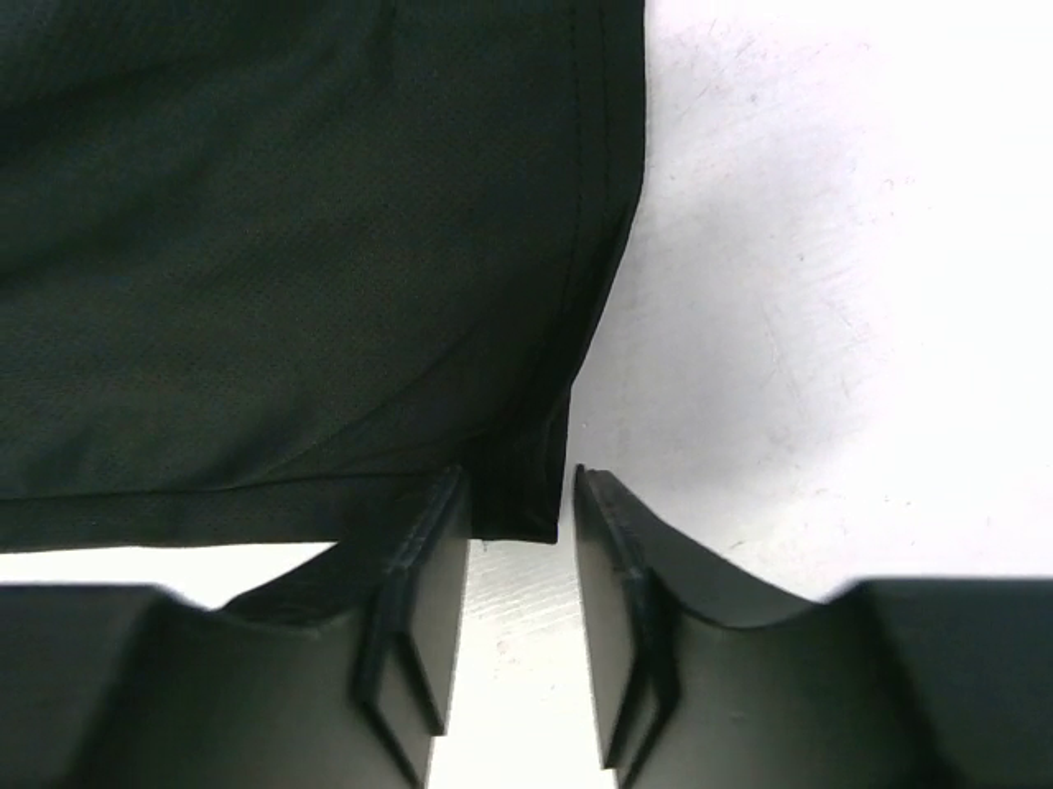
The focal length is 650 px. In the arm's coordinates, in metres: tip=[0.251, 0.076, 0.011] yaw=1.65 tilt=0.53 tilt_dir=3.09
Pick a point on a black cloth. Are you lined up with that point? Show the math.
Black cloth: pixel (313, 237)
Spot straight below the gripper: (509, 465)
Gap right in the picture ≈ -0.041 m
Gap up in the picture ≈ 0.053 m
Picture right, in the arm's axes = (cos(yaw), sin(yaw)) = (cos(1.65), sin(1.65)) = (-0.079, 0.997)
Picture up, in the arm's axes = (-sin(yaw), cos(yaw)) = (-0.997, -0.079)
Move = gap right × picture right + gap up × picture up = -0.041 × (-0.079, 0.997) + 0.053 × (-0.997, -0.079) = (-0.050, -0.045) m
Target = tip + move = (0.251, 0.076) + (-0.050, -0.045) = (0.201, 0.031) m
Distance to move = √((-0.050)² + (-0.045)²) = 0.067 m
Lined up (within 0.02 m)? 0.067 ≥ 0.02, so no
